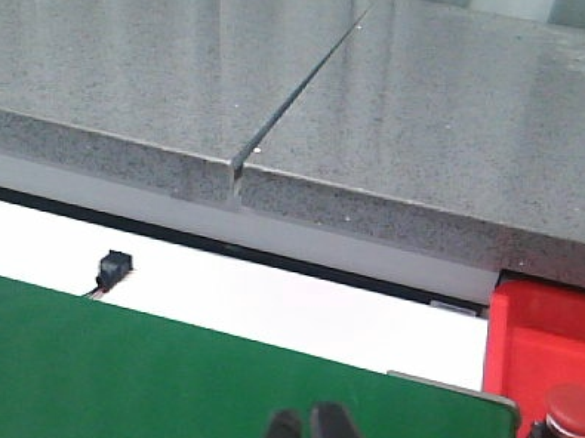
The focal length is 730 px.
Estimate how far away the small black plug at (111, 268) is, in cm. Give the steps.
Actual size ≈ 3.5 cm
Edges: (97, 283), (127, 253)
Apparent size = √((127 − 97)² + (283 − 253)²) = 42 px
Depth = focal length × actual size ÷ apparent size = 730 × 3.5 ÷ 42 = 60.8 cm
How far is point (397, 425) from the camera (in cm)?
40.4
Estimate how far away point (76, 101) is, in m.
0.637
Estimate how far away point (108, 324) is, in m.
0.445
